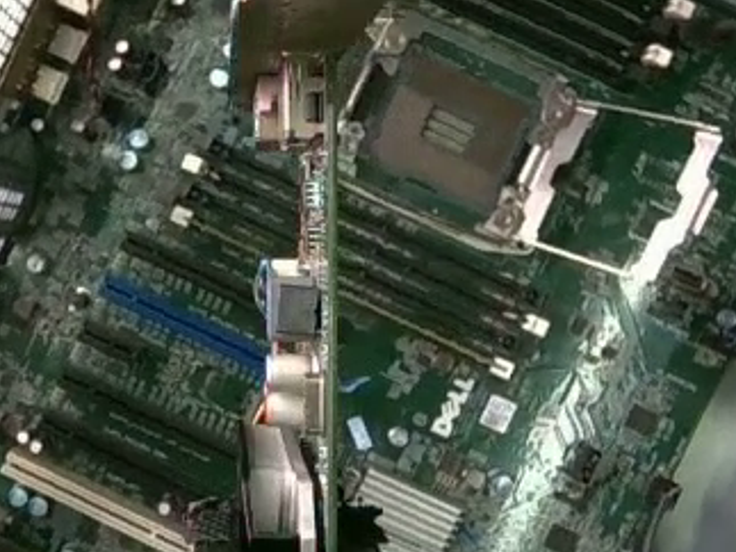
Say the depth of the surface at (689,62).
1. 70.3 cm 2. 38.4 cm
2
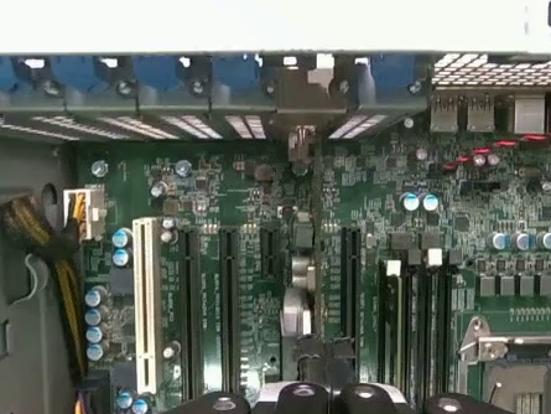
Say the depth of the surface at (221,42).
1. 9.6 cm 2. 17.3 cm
1
